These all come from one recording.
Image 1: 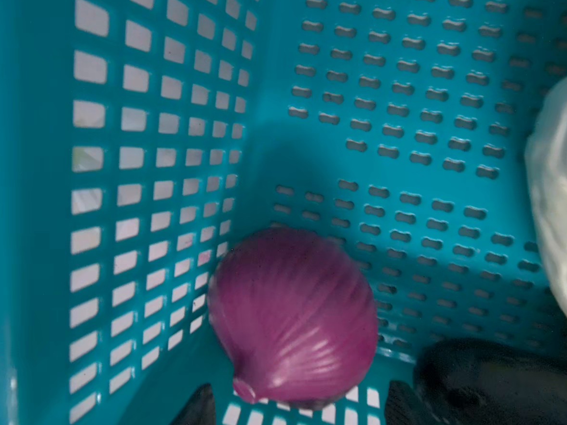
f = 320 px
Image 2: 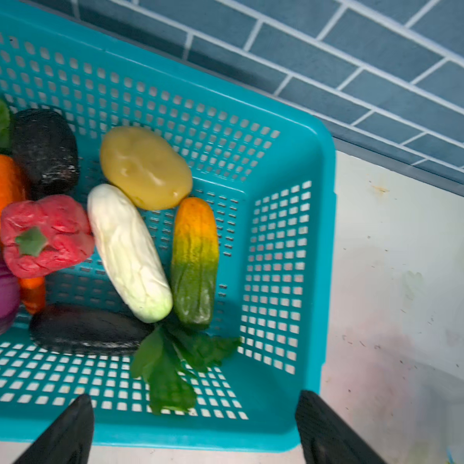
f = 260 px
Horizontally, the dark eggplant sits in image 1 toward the right.
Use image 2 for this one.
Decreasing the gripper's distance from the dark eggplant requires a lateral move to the left.
